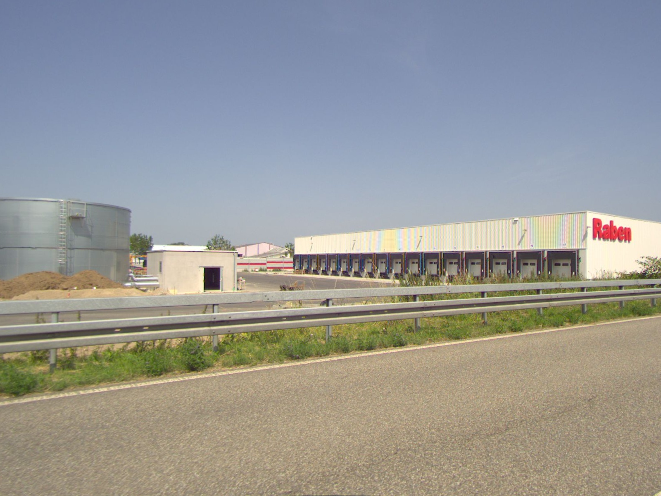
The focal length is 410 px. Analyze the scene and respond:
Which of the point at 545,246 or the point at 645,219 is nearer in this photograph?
the point at 545,246

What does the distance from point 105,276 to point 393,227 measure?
51836 millimetres

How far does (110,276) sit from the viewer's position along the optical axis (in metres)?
28.2

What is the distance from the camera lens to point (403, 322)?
8.97m

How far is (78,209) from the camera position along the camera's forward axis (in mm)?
32556

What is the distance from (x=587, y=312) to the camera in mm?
10030

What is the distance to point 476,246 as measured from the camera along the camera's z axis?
56528mm

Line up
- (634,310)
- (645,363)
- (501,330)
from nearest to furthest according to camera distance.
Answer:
(645,363), (501,330), (634,310)

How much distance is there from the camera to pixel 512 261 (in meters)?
52.5

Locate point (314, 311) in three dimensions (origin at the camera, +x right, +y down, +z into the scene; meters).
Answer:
(-0.26, 1.01, 6.70)

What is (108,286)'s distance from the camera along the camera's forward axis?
2437 centimetres

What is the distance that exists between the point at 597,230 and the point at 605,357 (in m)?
49.3

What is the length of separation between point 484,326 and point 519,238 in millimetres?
48683

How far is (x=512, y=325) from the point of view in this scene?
8290 millimetres

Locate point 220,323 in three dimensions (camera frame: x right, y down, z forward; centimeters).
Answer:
(-157, 104, 582)

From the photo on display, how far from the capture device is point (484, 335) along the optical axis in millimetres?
7361

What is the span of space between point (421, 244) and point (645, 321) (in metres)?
57.5

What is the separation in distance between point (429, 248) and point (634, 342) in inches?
2283

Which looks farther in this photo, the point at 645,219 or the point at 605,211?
the point at 645,219

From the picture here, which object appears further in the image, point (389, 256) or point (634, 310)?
point (389, 256)

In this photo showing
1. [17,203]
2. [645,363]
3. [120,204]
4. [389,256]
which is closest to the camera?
[645,363]

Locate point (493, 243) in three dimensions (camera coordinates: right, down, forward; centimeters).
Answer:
(2221, -58, 5517)

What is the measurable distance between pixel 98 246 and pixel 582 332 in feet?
117
